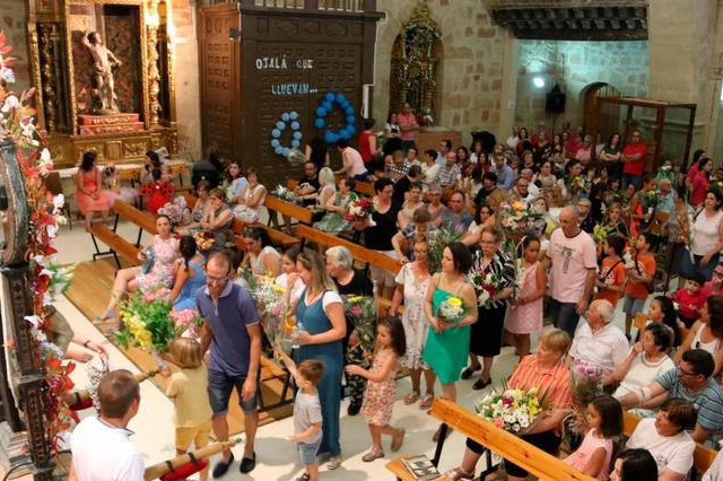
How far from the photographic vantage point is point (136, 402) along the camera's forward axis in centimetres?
368

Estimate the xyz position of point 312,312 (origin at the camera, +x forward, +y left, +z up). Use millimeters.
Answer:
(5739, 373, -545)

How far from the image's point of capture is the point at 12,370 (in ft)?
17.0

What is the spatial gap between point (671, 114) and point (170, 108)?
10.3 meters

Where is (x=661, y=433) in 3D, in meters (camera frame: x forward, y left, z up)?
(4.69, -1.88, -1.21)

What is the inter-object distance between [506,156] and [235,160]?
5158 mm

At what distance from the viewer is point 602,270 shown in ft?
25.2

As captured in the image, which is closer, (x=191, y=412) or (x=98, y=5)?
(x=191, y=412)

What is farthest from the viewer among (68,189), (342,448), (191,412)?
(68,189)

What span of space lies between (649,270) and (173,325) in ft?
16.4

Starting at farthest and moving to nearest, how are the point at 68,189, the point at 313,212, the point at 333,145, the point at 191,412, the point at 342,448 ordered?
1. the point at 333,145
2. the point at 68,189
3. the point at 313,212
4. the point at 342,448
5. the point at 191,412

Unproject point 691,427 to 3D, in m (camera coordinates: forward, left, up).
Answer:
(4.73, -2.09, -1.18)

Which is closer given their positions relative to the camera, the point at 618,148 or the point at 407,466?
the point at 407,466

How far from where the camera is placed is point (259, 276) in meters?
7.01

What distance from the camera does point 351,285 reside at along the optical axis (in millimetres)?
6546

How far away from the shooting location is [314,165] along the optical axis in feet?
39.4

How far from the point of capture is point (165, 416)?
6.83 m

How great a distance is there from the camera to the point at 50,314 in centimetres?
512

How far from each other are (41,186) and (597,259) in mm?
5462

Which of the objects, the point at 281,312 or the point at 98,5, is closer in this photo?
the point at 281,312

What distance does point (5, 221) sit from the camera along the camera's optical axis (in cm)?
492

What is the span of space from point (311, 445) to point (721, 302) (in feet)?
11.1

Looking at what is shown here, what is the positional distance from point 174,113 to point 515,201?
861 cm
